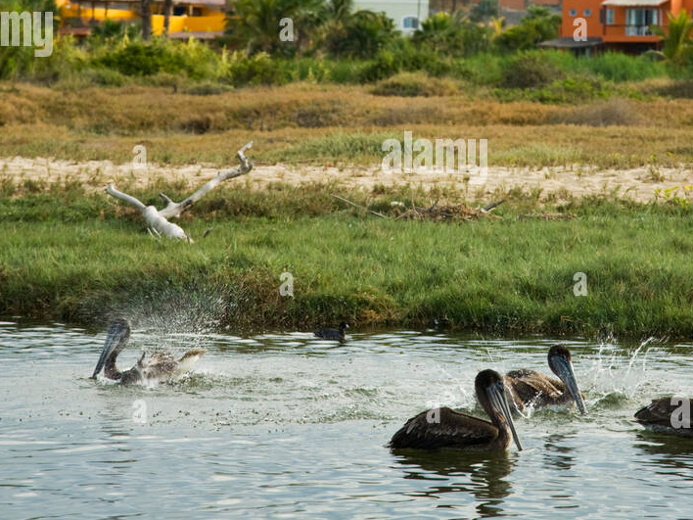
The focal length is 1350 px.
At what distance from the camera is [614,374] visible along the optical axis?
37.9ft

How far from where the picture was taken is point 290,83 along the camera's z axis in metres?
47.2

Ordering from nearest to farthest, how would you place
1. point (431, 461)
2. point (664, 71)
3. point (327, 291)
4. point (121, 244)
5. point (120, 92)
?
point (431, 461) → point (327, 291) → point (121, 244) → point (120, 92) → point (664, 71)

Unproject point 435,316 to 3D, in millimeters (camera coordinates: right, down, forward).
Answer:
(928, 594, 14139)

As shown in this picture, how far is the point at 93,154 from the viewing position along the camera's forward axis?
26089mm

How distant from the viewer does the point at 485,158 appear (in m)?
25.3

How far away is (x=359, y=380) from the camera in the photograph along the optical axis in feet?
37.7

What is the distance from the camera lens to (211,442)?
31.8ft

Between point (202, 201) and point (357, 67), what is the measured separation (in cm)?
3165

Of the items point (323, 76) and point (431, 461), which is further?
point (323, 76)

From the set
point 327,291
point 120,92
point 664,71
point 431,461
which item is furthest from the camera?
point 664,71

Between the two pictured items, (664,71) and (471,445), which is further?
(664,71)

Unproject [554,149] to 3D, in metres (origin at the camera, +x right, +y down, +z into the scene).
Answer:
(4.15, -2.21, 26.72)

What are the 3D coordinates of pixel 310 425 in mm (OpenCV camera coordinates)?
(-263, 1229, 10146)

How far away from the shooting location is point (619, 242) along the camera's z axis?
1674cm

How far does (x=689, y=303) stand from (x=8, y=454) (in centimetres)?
739

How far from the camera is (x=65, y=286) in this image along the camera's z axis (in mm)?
14856

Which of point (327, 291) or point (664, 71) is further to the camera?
point (664, 71)

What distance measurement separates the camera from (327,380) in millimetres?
11454

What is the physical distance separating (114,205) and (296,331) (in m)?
6.50

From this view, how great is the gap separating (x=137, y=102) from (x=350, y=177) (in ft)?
50.2

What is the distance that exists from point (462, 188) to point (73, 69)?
26.4 m

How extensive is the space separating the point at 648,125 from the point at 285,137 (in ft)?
31.4
